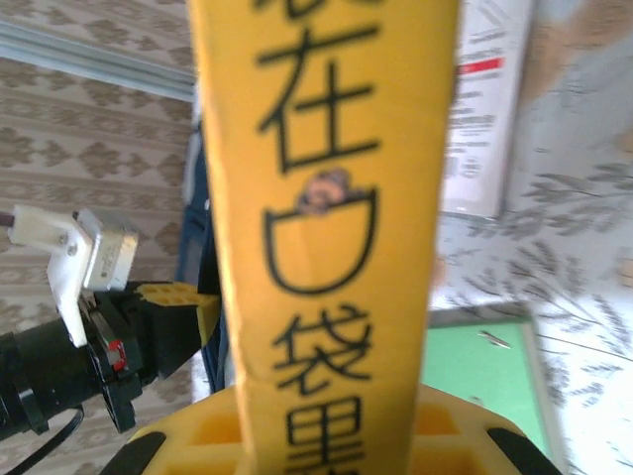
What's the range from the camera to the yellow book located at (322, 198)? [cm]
4.5
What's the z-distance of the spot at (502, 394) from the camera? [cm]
21.8
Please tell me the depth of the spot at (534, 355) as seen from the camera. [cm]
21.1
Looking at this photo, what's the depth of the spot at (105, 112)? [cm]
73.2
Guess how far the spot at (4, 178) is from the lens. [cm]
63.2
